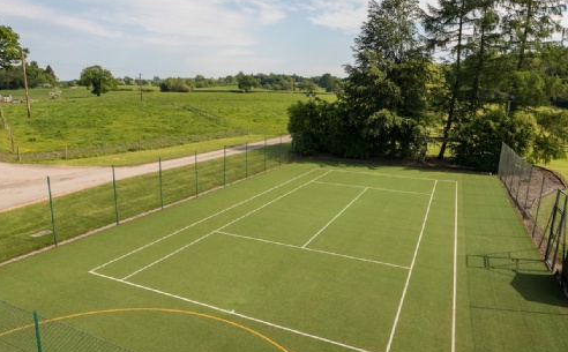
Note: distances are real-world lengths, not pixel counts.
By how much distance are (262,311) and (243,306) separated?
22.1 inches

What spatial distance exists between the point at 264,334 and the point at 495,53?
31087 millimetres

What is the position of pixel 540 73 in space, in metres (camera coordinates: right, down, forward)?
(19.79, -7.96, 31.06)

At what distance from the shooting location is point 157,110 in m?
59.8

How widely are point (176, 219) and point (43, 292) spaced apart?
6.80m

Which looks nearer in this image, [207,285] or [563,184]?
[207,285]

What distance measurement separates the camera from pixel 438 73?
3306cm

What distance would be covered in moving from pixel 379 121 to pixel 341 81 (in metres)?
6.36

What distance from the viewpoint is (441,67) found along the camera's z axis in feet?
110

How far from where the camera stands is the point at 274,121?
60.7 meters

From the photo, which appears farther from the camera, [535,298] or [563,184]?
[563,184]

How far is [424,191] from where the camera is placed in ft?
78.5

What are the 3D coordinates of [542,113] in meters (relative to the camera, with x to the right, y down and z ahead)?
(19.93, -4.85, 31.21)

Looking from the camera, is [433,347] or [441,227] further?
[441,227]

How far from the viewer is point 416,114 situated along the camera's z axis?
32.3 meters

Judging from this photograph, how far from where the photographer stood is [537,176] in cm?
2600

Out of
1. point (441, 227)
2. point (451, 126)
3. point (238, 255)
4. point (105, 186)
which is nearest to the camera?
point (238, 255)

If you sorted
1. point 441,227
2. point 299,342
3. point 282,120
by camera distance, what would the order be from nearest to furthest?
1. point 299,342
2. point 441,227
3. point 282,120

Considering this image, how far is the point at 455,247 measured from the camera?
15.0m

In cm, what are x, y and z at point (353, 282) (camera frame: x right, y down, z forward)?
(209, 320, 1192)

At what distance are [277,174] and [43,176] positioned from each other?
15.3 meters

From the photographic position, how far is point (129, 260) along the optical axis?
12818 mm

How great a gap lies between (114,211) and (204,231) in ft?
15.4
